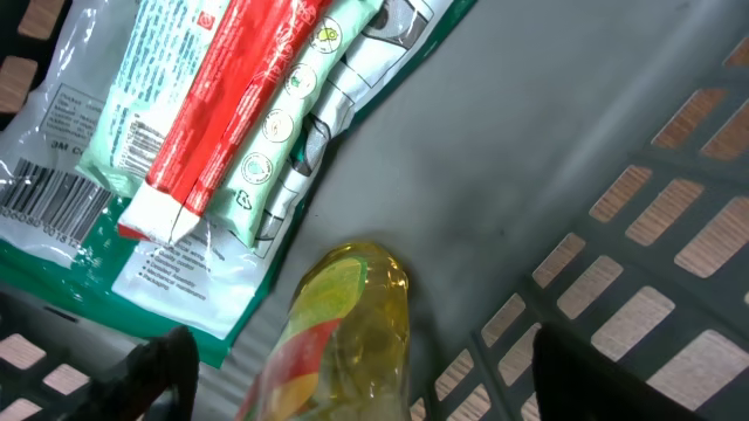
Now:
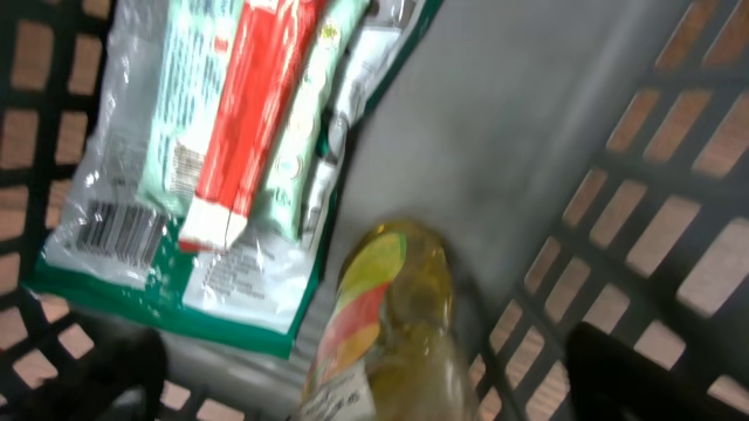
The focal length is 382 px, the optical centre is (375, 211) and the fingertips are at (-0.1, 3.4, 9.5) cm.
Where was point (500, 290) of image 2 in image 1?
[455, 335]
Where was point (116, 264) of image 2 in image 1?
[40, 235]
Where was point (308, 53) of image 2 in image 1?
[301, 52]
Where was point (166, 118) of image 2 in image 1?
[128, 88]
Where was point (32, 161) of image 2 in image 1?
out of view
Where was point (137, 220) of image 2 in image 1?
[75, 191]
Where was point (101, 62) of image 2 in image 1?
[65, 4]
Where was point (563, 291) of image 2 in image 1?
[520, 355]
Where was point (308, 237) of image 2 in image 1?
[265, 245]
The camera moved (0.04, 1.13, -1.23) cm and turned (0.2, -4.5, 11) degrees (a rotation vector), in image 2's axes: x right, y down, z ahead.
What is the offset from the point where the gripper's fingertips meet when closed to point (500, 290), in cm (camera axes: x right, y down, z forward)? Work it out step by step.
In image 1: (455, 335)
Lens distortion: small
Without the rotation = (455, 335) rotated by (-0.2, 4.5, -11) degrees = (510, 318)
Shift in y = 318 - 290 = 28 px
Pixels from centre = 318 - 211 = 107 px
Depth = (focal length · move down - pixels from centre · move ahead) / shift = (382 · 1.13 - 107 · (-1.23)) / 28 = (431.66 - (-131.61)) / 28 = 563.27 / 28 = 20.1 cm
Right of the camera = (x - centre x) · depth / focal length = (500 - 375) · 20.1 / 382 = 6.6 cm
Down from the camera = (y - centre y) · depth / focal length = (290 - 211) · 20.1 / 382 = 4.2 cm
Offset = (right, down, depth) - fingertips = (6.6, 4.2, 20.1) - (-0.1, 3.4, 9.5) = (6.7, 0.8, 10.6) cm
Would closing now pinch that exact spot? no
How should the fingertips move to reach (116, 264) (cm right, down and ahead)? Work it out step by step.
In image 1: (40, 235)
Lens distortion: small
Without the rotation = (40, 235) rotated by (-0.2, 4.5, -11) degrees = (99, 292)
Shift in y = 292 - 264 = 28 px
Pixels from centre = 292 - 211 = 81 px
Depth = (focal length · move down - pixels from centre · move ahead) / shift = (382 · 1.13 - 81 · (-1.23)) / 28 = (431.66 - (-99.63)) / 28 = 531.29 / 28 = 19.0 cm
Right of the camera ≈ -13.1 cm
Down from the camera ≈ 2.7 cm
Offset = (right, down, depth) - fingertips = (-13.1, 2.7, 19.0) - (-0.1, 3.4, 9.5) = (-13.0, -0.7, 9.5) cm
Would closing now pinch that exact spot? no
